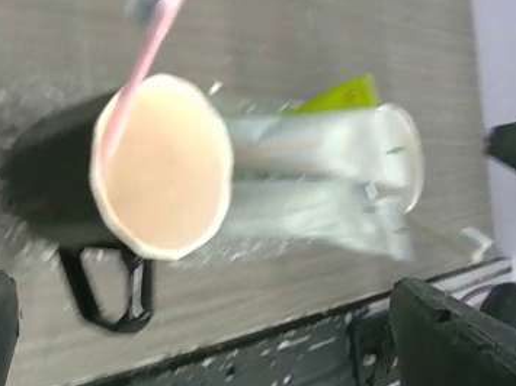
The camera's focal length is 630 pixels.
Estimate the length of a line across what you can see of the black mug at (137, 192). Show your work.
Real size ≈ 10.2 cm
Edge pixels: (58, 247), (227, 131)
Size in the image = sqrt((227 - 58)^2 + (247 - 131)^2) = 205 px
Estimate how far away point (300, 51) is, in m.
0.562
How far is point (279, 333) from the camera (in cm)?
52.4
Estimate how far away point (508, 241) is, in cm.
86.7
